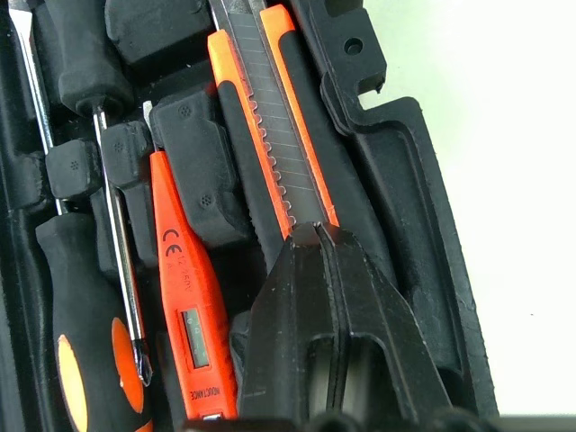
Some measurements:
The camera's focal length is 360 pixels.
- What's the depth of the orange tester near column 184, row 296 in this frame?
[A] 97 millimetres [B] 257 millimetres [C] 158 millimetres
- A
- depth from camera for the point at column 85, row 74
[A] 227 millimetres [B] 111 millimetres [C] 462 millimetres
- B
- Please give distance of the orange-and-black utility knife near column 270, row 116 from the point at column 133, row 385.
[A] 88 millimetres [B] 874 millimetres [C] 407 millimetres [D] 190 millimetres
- A
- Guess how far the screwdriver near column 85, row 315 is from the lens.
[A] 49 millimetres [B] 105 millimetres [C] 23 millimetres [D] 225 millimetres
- B
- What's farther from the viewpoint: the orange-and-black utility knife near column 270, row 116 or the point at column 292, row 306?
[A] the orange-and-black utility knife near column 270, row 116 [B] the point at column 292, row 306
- A
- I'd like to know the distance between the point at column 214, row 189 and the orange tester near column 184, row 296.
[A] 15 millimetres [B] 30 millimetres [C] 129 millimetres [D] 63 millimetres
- B
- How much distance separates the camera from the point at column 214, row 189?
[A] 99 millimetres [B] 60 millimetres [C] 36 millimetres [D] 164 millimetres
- A
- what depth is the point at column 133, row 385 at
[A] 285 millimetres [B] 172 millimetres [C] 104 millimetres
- C
